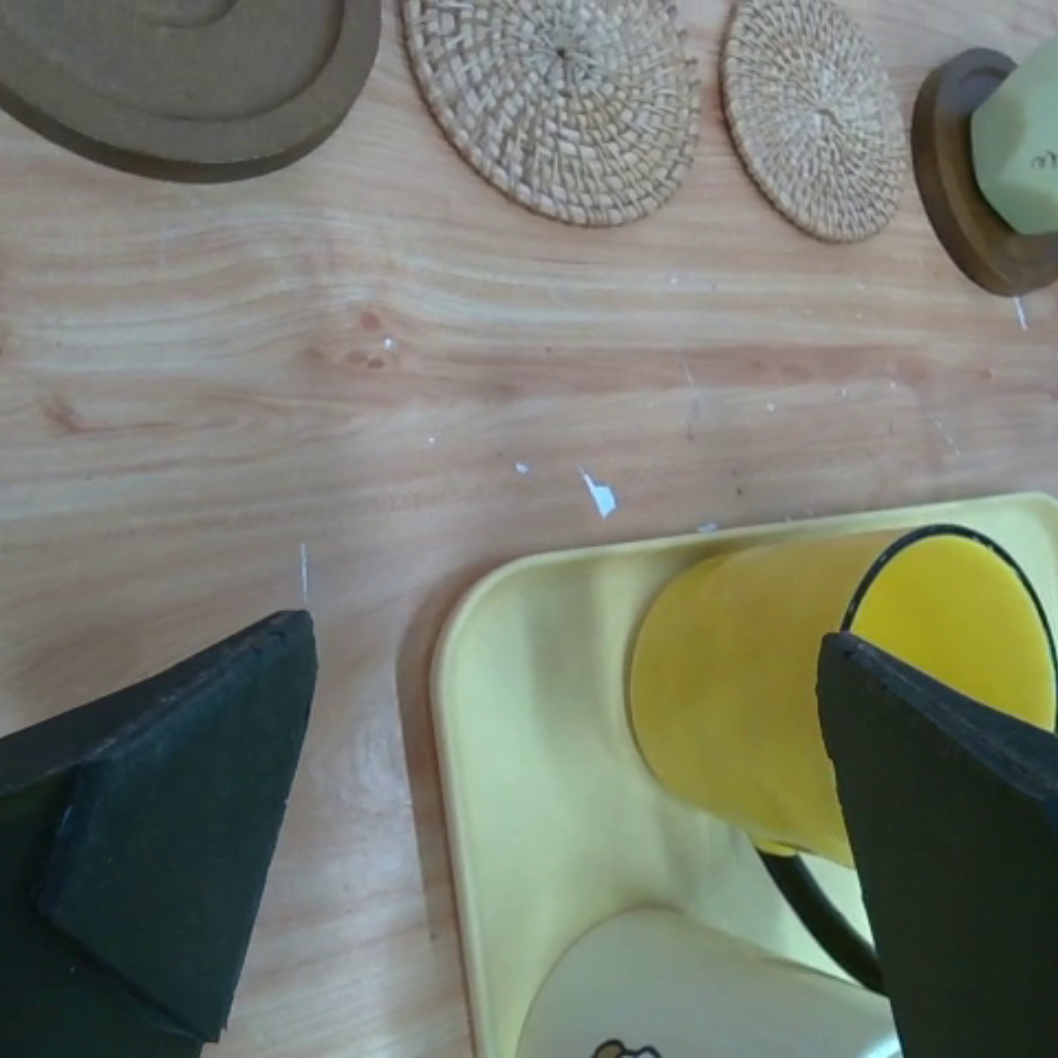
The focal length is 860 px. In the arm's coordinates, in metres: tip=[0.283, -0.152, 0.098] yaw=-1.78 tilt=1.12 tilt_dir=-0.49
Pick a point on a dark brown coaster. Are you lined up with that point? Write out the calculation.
Dark brown coaster: at (168, 89)
Spot straight below the gripper: (393, 654)
Offset right in the picture: about -0.069 m
Offset up in the picture: about 0.128 m
Picture right, in the arm's axes = (cos(yaw), sin(yaw)) = (cos(-1.78), sin(-1.78)) = (-0.208, -0.978)
Picture up, in the arm's axes = (-sin(yaw), cos(yaw)) = (0.978, -0.208)
Move = offset right * picture right + offset up * picture up = -0.069 * (-0.208, -0.978) + 0.128 * (0.978, -0.208) = (0.140, 0.041) m
New position = tip + move = (0.283, -0.152) + (0.140, 0.041) = (0.423, -0.111) m
Length of the move = sqrt(0.140^2 + 0.041^2) = 0.146 m
Lined up (within 0.02 m)? 0.146 >= 0.02, so no
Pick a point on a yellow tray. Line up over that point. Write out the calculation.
Yellow tray: at (565, 836)
Spot straight below the gripper: (393, 654)
Offset right in the picture: about 0.054 m
Offset up in the picture: about -0.049 m
Picture right, in the arm's axes = (cos(yaw), sin(yaw)) = (cos(-1.78), sin(-1.78)) = (-0.208, -0.978)
Picture up, in the arm's axes = (-sin(yaw), cos(yaw)) = (0.978, -0.208)
Move = offset right * picture right + offset up * picture up = 0.054 * (-0.208, -0.978) + (-0.049) * (0.978, -0.208) = (-0.059, -0.043) m
New position = tip + move = (0.283, -0.152) + (-0.059, -0.043) = (0.224, -0.195) m
Length of the move = sqrt((-0.059)^2 + (-0.043)^2) = 0.073 m
Lined up before the move (within 0.02 m)? 0.073 >= 0.02, so no
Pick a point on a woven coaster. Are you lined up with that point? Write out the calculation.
Woven coaster: at (565, 98)
Spot straight below the gripper: (393, 654)
Offset right in the picture: about 0.039 m
Offset up in the picture: about 0.172 m
Picture right, in the arm's axes = (cos(yaw), sin(yaw)) = (cos(-1.78), sin(-1.78)) = (-0.208, -0.978)
Picture up, in the arm's axes = (-sin(yaw), cos(yaw)) = (0.978, -0.208)
Move = offset right * picture right + offset up * picture up = 0.039 * (-0.208, -0.978) + 0.172 * (0.978, -0.208) = (0.160, -0.074) m
New position = tip + move = (0.283, -0.152) + (0.160, -0.074) = (0.443, -0.226) m
Length of the move = sqrt(0.160^2 + (-0.074)^2) = 0.176 m
Lined up (within 0.02 m)? 0.176 >= 0.02, so no
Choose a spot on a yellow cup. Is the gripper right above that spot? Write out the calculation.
Yellow cup: at (726, 732)
Spot straight below the gripper: (393, 654)
Offset right in the picture: about 0.073 m
Offset up in the picture: about -0.017 m
Picture right, in the arm's axes = (cos(yaw), sin(yaw)) = (cos(-1.78), sin(-1.78)) = (-0.208, -0.978)
Picture up, in the arm's axes = (-sin(yaw), cos(yaw)) = (0.978, -0.208)
Move = offset right * picture right + offset up * picture up = 0.073 * (-0.208, -0.978) + (-0.017) * (0.978, -0.208) = (-0.032, -0.068) m
New position = tip + move = (0.283, -0.152) + (-0.032, -0.068) = (0.251, -0.220) m
Length of the move = sqrt((-0.032)^2 + (-0.068)^2) = 0.075 m
Lined up (within 0.02 m)? 0.075 >= 0.02, so no
